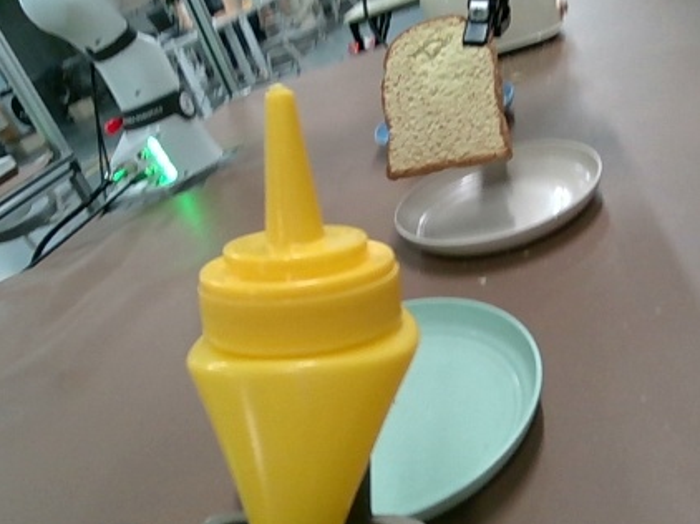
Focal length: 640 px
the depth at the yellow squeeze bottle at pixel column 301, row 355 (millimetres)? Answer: Roughly 102 mm from the viewpoint.
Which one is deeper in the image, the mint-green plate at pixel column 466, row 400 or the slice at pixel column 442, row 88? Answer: Probably the slice.
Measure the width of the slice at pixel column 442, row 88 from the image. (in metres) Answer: Around 0.108 m, I'd say.
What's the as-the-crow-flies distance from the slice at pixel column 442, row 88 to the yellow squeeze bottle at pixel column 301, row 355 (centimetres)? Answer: I'd say 50.2 cm.
